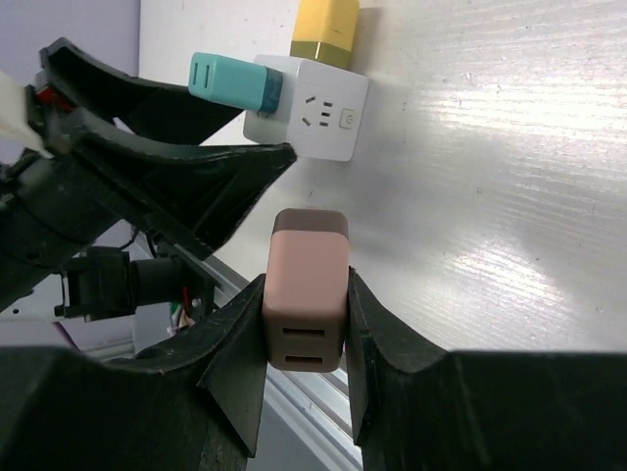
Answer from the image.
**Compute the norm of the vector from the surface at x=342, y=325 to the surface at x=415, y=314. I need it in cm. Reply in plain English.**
Going straight from the surface at x=342, y=325 to the surface at x=415, y=314 covers 13.2 centimeters.

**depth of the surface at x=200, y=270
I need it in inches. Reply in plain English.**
Seen from the camera, the surface at x=200, y=270 lies at a depth of 19.4 inches.

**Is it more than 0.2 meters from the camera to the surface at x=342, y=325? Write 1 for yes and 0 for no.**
0

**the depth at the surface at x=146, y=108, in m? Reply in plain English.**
The surface at x=146, y=108 appears at a camera distance of 0.258 meters.

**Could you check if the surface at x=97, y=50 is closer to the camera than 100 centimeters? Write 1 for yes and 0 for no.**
1

